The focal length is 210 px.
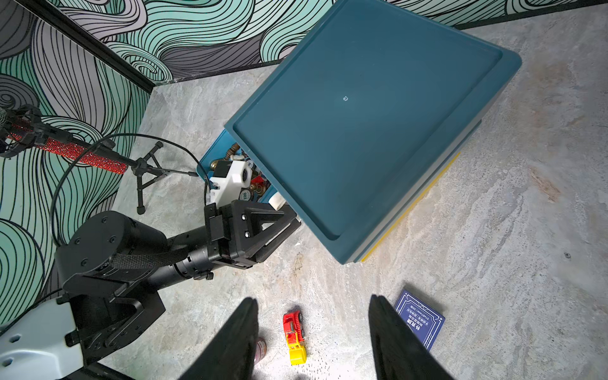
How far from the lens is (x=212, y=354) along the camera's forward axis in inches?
2.53

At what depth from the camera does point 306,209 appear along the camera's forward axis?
7.09 inches

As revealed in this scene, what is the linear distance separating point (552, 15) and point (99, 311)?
0.78 metres

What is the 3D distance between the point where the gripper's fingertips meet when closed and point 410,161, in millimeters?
122

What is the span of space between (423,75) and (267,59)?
516 millimetres

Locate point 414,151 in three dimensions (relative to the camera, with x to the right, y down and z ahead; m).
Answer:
(0.083, -0.026, 0.164)

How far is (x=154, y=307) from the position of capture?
25.8cm

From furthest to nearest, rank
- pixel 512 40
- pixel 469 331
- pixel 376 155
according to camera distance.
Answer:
pixel 512 40 > pixel 469 331 > pixel 376 155

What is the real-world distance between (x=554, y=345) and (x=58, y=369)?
0.55 meters

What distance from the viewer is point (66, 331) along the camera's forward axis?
206 mm

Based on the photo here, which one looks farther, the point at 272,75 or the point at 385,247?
the point at 385,247

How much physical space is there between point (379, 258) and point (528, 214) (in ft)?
0.72

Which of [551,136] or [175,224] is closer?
[551,136]

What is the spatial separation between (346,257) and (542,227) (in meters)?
0.33

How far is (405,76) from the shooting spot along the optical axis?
18.4 centimetres

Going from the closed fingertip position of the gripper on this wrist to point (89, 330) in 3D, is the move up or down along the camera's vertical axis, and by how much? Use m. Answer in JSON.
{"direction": "down", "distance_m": 0.084}

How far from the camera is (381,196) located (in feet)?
0.53

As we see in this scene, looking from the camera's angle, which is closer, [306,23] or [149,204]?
[306,23]

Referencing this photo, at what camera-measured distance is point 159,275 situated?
25.4 centimetres

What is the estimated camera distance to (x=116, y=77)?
2.135ft

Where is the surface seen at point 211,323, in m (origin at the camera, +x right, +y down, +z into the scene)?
(-0.188, 0.246, 0.414)

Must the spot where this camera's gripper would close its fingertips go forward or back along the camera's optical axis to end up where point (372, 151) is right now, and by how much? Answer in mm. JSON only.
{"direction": "forward", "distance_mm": 80}

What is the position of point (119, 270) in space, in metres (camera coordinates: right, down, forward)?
(-0.181, 0.074, 0.205)

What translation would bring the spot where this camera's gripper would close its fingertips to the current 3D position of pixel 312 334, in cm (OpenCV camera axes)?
(0.7, 17.7, 25.9)

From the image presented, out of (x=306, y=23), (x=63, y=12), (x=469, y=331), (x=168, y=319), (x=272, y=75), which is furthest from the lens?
(x=63, y=12)

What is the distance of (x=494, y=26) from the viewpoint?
0.40 metres

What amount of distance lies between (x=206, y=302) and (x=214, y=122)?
1.303ft
